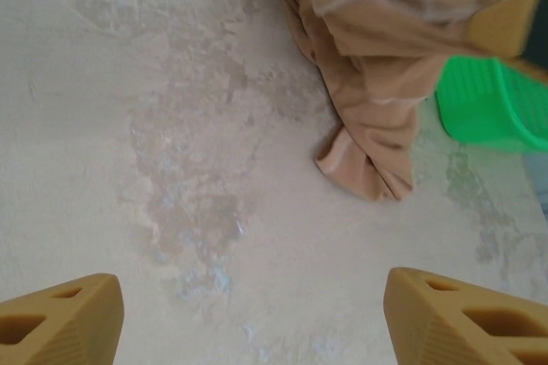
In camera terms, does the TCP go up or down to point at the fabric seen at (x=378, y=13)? Up.
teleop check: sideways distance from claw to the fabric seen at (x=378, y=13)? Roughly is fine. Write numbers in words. Nine centimetres to the right.
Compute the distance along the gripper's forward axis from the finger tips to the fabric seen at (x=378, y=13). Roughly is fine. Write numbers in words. Twenty-two centimetres.
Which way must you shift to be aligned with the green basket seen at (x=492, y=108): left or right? Right.
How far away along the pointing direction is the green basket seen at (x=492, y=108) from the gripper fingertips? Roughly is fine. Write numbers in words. Thirty-four centimetres.
